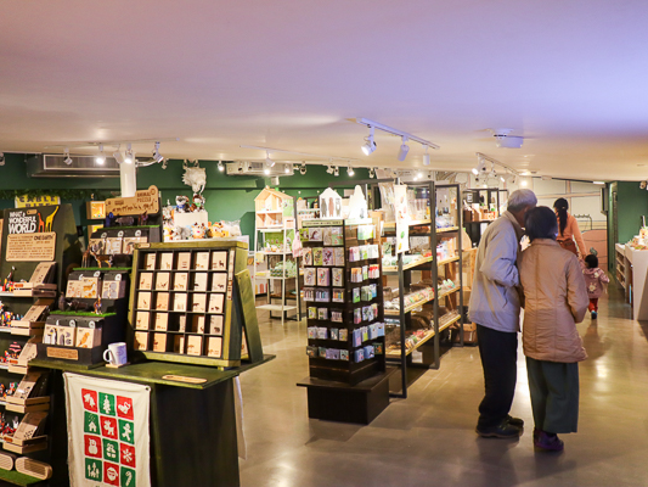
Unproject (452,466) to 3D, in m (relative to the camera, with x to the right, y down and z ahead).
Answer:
(0.92, 1.59, 3.90)

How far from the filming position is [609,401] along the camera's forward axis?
511 centimetres

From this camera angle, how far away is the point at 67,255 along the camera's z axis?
4.06 meters

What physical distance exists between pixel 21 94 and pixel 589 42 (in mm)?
3646

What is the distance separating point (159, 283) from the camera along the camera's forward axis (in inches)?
141

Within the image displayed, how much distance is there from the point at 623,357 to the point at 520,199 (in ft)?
11.5

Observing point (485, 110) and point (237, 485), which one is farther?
point (485, 110)

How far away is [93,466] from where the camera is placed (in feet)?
11.3

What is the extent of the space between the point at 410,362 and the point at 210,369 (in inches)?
152

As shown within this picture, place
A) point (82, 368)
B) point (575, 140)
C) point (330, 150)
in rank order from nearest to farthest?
1. point (82, 368)
2. point (575, 140)
3. point (330, 150)

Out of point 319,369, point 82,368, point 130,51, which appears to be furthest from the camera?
point 319,369

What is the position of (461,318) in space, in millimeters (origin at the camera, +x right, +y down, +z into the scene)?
(1885, 1026, 7510)

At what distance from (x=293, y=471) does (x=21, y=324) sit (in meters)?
2.25

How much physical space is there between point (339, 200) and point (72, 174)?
4.95 metres

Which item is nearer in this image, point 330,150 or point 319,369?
point 319,369

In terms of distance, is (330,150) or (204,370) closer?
(204,370)

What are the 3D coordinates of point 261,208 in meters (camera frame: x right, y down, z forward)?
(-1.29, -0.72, 11.35)

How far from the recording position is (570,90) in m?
3.79

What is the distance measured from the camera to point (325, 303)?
16.0ft

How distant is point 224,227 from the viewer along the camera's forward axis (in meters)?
10.5

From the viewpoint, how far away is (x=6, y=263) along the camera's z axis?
4.35m

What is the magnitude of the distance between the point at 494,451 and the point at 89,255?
3.32 m

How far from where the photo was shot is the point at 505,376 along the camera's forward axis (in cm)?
427
